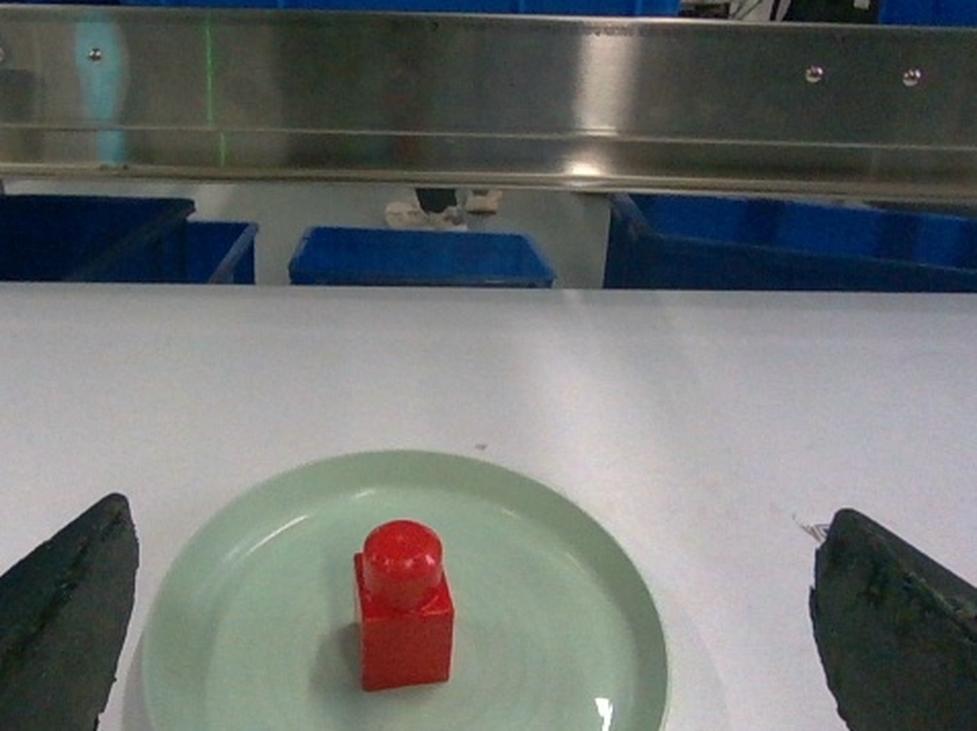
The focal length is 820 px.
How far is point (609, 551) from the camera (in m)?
0.329
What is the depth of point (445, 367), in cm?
47.3
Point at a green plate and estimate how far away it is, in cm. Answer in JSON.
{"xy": [543, 721], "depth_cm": 27.7}
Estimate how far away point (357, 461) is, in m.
0.380
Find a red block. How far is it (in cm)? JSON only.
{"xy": [402, 594], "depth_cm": 26.8}
